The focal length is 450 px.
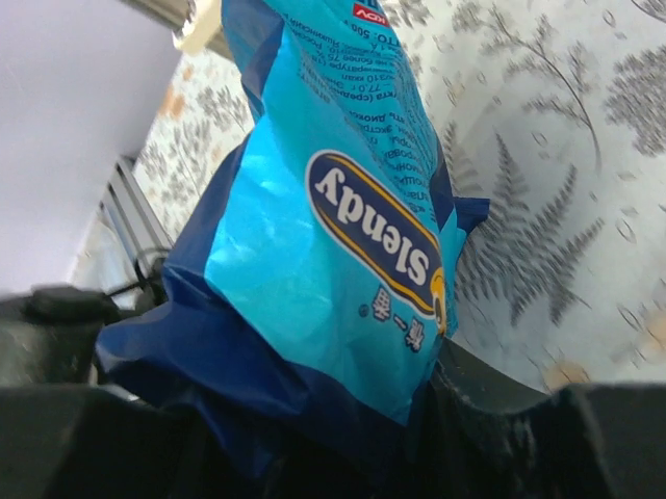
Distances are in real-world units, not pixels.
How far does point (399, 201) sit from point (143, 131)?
1.899ft

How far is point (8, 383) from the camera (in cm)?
28.0

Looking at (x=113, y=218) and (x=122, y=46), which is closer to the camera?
(x=122, y=46)

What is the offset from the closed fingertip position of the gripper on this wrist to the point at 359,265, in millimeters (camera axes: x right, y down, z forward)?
(-2, -17, -70)

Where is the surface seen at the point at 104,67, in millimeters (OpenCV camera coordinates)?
(-261, -209, 527)

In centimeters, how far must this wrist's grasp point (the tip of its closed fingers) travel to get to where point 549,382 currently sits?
10.4

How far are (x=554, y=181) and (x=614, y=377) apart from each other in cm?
8.9

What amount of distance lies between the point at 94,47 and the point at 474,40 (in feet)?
1.465

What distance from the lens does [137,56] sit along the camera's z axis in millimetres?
536

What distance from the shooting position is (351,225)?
0.261 feet

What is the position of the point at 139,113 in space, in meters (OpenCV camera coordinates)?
(-0.241, -0.170, 0.575)

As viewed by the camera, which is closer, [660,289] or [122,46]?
[660,289]

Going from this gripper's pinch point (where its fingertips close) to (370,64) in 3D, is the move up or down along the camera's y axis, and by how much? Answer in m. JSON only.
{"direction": "up", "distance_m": 0.064}

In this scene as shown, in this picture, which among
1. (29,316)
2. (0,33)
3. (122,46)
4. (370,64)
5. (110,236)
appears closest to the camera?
(370,64)

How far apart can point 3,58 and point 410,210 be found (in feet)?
1.830

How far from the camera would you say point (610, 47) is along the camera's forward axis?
0.195 meters

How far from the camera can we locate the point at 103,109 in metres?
0.553

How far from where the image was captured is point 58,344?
28.5 cm

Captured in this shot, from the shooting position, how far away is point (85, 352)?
0.974ft

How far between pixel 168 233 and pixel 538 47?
0.373m

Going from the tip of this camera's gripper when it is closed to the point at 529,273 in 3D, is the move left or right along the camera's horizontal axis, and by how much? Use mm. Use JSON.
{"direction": "right", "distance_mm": 84}

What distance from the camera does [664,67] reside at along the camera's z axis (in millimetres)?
178

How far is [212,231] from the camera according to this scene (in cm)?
7.6

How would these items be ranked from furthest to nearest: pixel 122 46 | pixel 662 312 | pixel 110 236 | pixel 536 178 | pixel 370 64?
pixel 110 236 > pixel 122 46 > pixel 536 178 > pixel 662 312 > pixel 370 64

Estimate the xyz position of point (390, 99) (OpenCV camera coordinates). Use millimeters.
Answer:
(14, -36, 107)

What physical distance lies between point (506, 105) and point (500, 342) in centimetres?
11.9

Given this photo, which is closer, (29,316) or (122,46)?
(29,316)
